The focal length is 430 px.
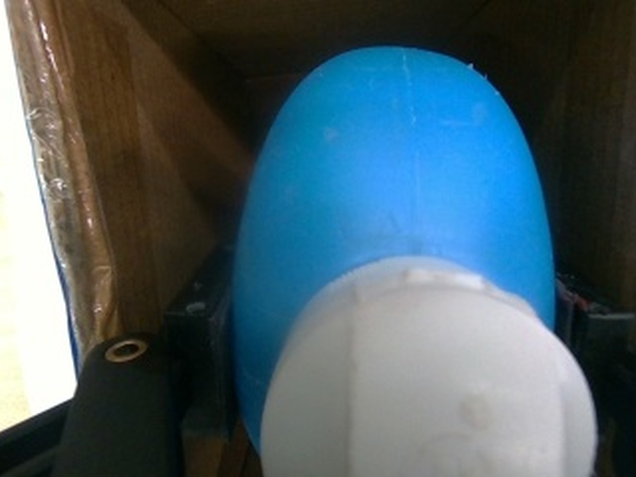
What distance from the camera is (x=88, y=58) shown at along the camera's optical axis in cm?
7.9

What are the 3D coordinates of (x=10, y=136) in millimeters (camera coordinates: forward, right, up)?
(237, -165, 55)

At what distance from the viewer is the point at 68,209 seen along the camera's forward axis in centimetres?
7.4

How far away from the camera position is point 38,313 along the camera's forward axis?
25.5 cm

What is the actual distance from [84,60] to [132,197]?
0.027 m

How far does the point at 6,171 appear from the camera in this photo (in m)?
0.243

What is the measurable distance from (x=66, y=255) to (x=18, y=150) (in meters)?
0.207

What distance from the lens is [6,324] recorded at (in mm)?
262

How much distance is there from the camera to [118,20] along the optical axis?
91mm

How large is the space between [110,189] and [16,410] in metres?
0.267

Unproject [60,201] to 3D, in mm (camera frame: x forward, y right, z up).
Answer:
(73, -43, 6)

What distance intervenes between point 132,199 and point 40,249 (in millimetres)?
196

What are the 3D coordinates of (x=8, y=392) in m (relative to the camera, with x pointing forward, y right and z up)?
(0.271, -0.190, -0.095)

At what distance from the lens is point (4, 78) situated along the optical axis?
232mm

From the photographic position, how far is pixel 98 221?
0.255ft

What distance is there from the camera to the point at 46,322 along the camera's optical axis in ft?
0.836
